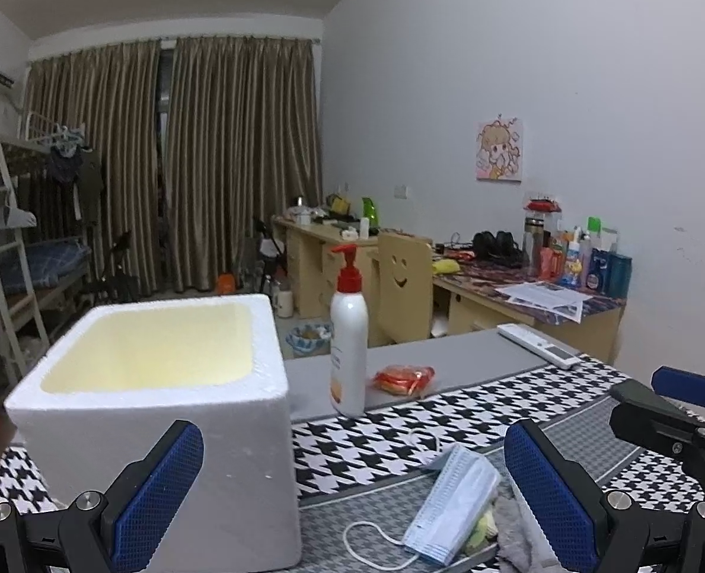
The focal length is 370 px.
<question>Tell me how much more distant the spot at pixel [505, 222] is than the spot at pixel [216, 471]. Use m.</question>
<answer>1.42</answer>
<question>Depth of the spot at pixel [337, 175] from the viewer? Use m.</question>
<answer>3.44</answer>
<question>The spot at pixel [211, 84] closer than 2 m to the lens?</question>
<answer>No</answer>
